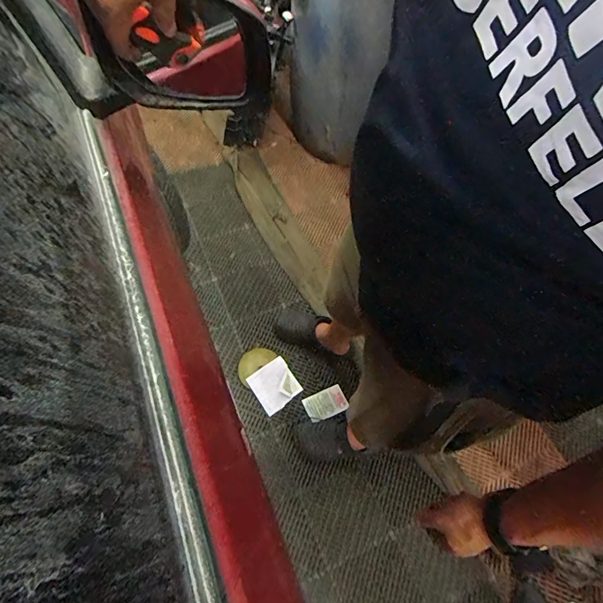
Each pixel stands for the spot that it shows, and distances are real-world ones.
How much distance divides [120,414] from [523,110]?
11.31 inches

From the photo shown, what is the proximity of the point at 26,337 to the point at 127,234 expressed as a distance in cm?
25.1

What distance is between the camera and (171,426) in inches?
12.02

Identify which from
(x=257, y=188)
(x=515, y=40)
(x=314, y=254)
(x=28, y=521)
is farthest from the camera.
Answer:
(x=257, y=188)

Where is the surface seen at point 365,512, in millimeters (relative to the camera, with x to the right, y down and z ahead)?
(197, 650, 1213)

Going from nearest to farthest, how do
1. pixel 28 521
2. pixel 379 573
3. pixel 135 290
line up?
1. pixel 28 521
2. pixel 135 290
3. pixel 379 573

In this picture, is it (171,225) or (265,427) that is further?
(171,225)

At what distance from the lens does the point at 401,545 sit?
1.163 metres

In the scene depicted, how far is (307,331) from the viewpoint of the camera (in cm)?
144.7

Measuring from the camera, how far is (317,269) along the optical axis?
1622 mm

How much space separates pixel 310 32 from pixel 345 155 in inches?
20.94

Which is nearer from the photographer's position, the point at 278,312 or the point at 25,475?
the point at 25,475

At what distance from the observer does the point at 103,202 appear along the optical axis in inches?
16.59

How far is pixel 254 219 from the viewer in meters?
1.746

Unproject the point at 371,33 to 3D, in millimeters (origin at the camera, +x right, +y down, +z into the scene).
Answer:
(242, -923, 1356)

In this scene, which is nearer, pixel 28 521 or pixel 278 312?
pixel 28 521

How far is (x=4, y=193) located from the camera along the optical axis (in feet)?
0.741

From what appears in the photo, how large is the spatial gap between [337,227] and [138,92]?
1251 mm

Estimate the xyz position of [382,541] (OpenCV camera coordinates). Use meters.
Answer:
(0.240, 0.713, 1.170)

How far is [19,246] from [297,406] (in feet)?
3.879

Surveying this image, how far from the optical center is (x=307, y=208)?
1.778 m

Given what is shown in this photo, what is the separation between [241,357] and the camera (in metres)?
1.399

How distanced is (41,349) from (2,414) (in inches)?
1.79
